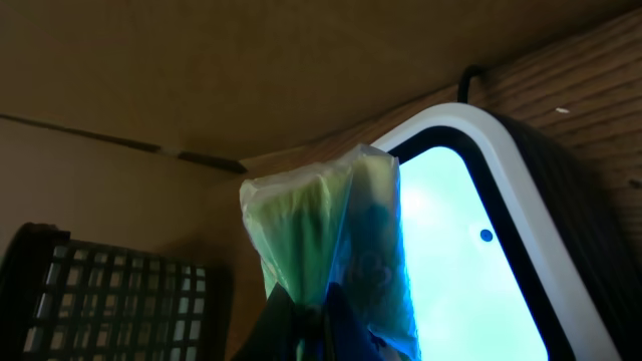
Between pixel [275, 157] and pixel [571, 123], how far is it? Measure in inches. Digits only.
15.7
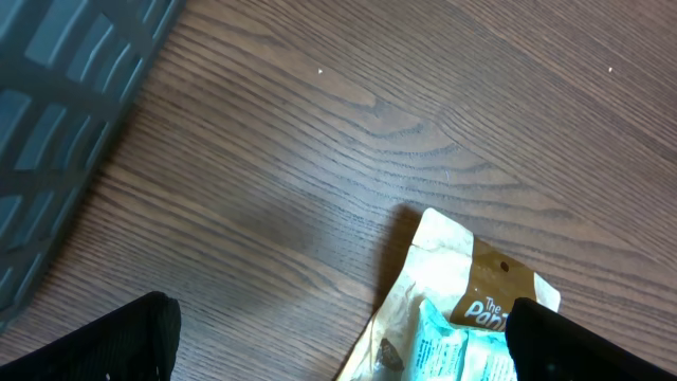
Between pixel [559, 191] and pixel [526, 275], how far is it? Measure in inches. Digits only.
3.0
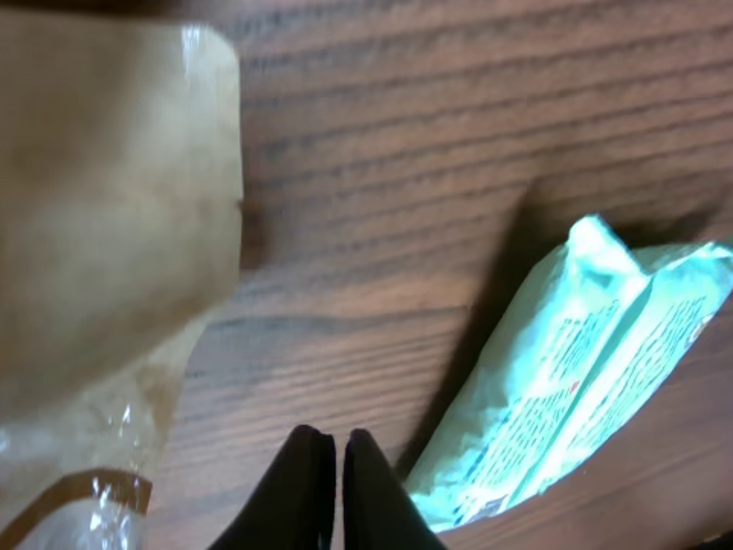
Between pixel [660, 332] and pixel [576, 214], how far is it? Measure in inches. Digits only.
1.6
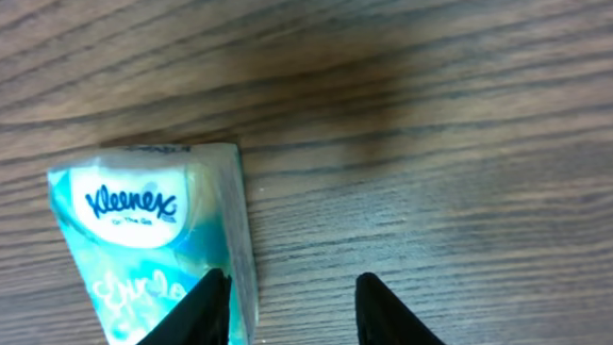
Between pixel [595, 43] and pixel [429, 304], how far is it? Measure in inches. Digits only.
4.0
